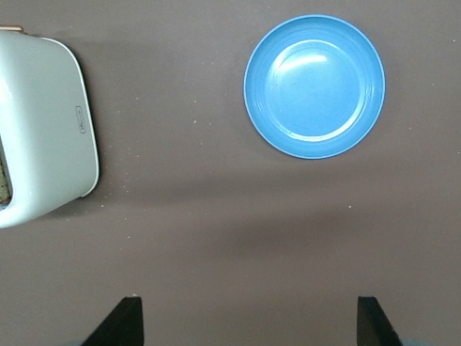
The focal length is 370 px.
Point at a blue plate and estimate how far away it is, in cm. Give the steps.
Location: (314, 78)
Edges: (314, 15), (314, 158)
Span in the image = 158 - 15 = 143 px
True span ≈ 19.9 cm
Distance from the camera = focal length × true span / span in the image = 370 × 19.9 / 143 = 51.5 cm
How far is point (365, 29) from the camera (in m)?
0.521
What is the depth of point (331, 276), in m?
0.594
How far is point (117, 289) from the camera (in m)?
0.596
